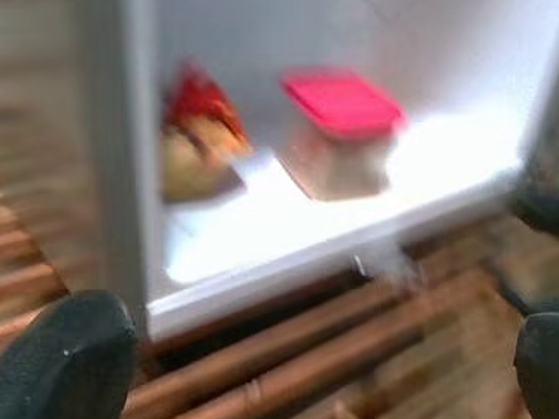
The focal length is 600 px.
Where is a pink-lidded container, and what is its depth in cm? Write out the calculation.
Pixel: (333, 154)
Edges: (292, 132), (392, 136)
Apparent size = √((392 − 292)² + (136 − 132)²) = 100 px
Physical size ≈ 7.3 cm
Distance = focal length × physical size / apparent size = 600 × 7.3 / 100 = 43.8 cm
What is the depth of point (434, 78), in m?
0.57
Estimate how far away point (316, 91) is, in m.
0.42
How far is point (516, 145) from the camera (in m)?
0.53
